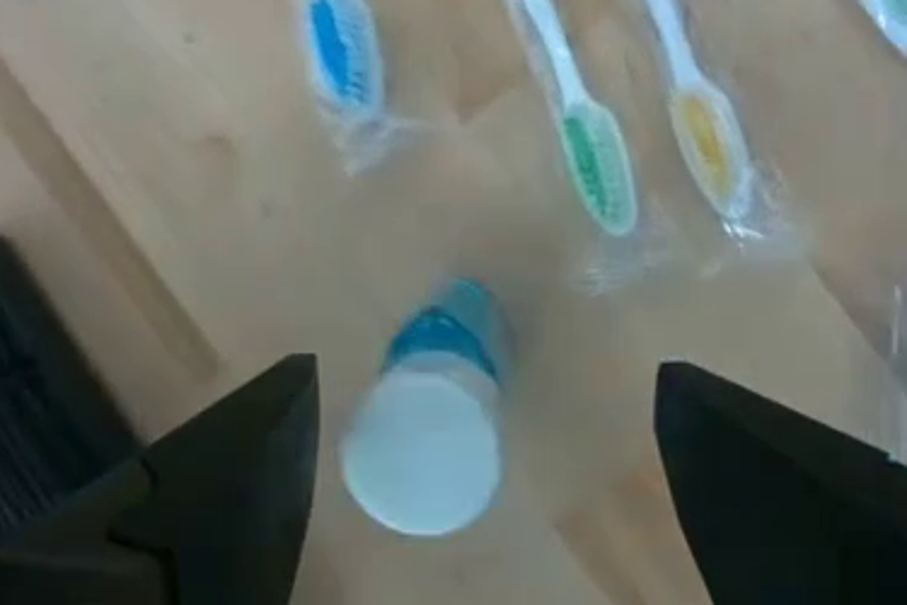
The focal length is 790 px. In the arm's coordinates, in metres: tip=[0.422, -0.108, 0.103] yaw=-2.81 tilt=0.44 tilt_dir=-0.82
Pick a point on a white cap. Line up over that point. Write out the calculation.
White cap: at (419, 448)
Spot straight below the gripper: (490, 390)
Gap right in the picture ≈ -0.009 m
Gap up in the picture ≈ -0.008 m
Picture right, in the arm's axes = (cos(yaw), sin(yaw)) = (cos(-2.81), sin(-2.81)) = (-0.946, -0.326)
Picture up, in the arm's axes = (-sin(yaw), cos(yaw)) = (0.326, -0.946)
Move = gap right · picture right + gap up · picture up = -0.009 · (-0.946, -0.326) + (-0.008) · (0.326, -0.946) = (0.006, 0.011) m
Goal = tip + move = (0.422, -0.108) + (0.006, 0.011) = (0.428, -0.097) m
Distance to move = √(0.006² + 0.011²) = 0.013 m
Already lined up (within 0.02 m)? 0.013 < 0.02, so yes
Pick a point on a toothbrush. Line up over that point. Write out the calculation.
Toothbrush: at (596, 151)
Spot straight below the gripper: (490, 390)
Gap right in the picture ≈ 0.018 m
Gap up in the picture ≈ 0.048 m
Picture right, in the arm's axes = (cos(yaw), sin(yaw)) = (cos(-2.81), sin(-2.81)) = (-0.946, -0.326)
Picture up, in the arm's axes = (-sin(yaw), cos(yaw)) = (0.326, -0.946)
Move = gap right · picture right + gap up · picture up = 0.018 · (-0.946, -0.326) + 0.048 · (0.326, -0.946) = (-0.001, -0.051) m
Goal = tip + move = (0.422, -0.108) + (-0.001, -0.051) = (0.421, -0.159) m
Distance to move = √((-0.001)² + (-0.051)²) = 0.051 m
Already lined up (within 0.02 m)? 0.051 ≥ 0.02, so no
